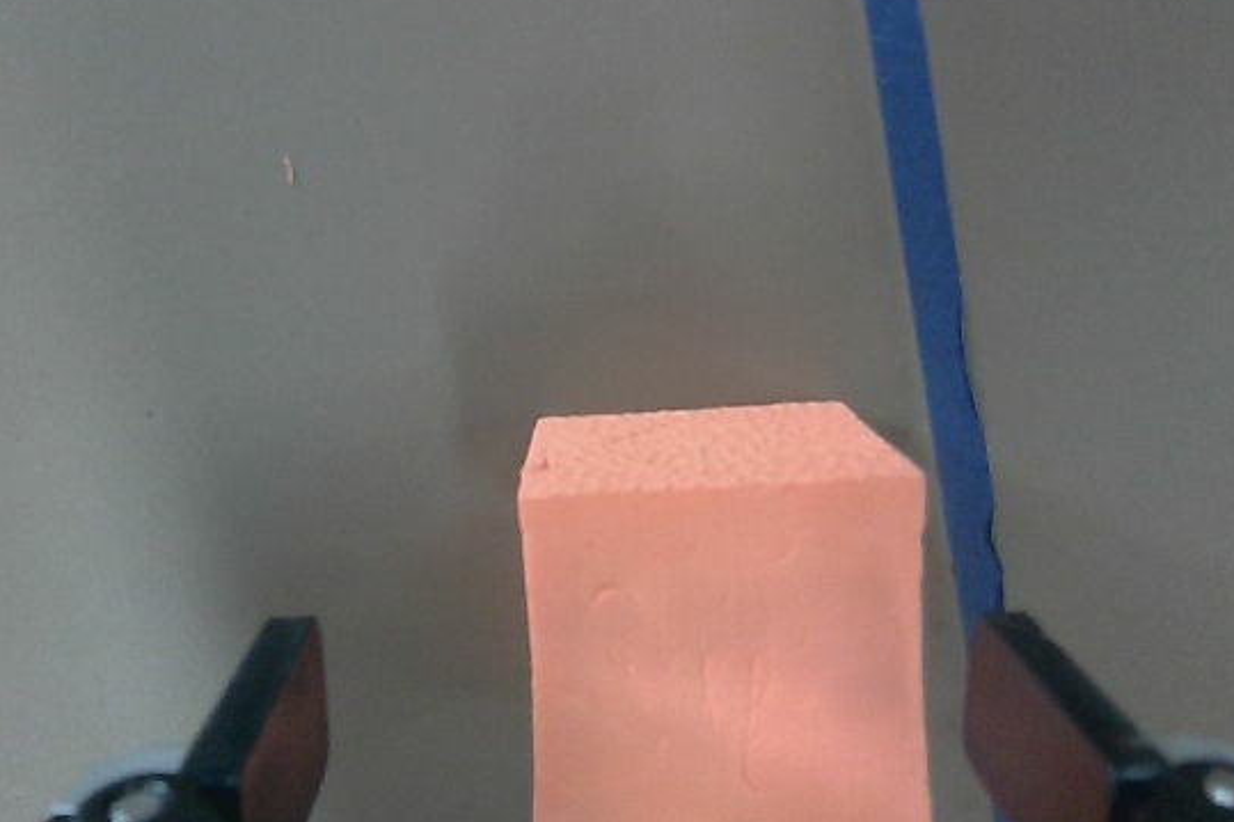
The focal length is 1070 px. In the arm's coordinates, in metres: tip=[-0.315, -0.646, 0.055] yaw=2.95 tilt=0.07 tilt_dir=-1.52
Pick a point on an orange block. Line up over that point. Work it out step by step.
Orange block: at (724, 651)
Going straight down, the gripper lands at: (643, 643)
Error right in the picture ~ 0.011 m
Error up in the picture ~ 0.000 m
Picture right, in the arm's axes = (cos(yaw), sin(yaw)) = (cos(2.95), sin(2.95)) = (-0.982, 0.190)
Picture up, in the arm's axes = (-sin(yaw), cos(yaw)) = (-0.190, -0.982)
Move = error right * picture right + error up * picture up = 0.011 * (-0.982, 0.190) + 0.000 * (-0.190, -0.982) = (-0.011, 0.002) m
Target = tip + move = (-0.315, -0.646) + (-0.011, 0.002) = (-0.326, -0.644) m
Distance to move = sqrt((-0.011)**2 + 0.002**2) = 0.011 m
Lined up before the move (within 0.02 m)? 0.011 < 0.02, so yes
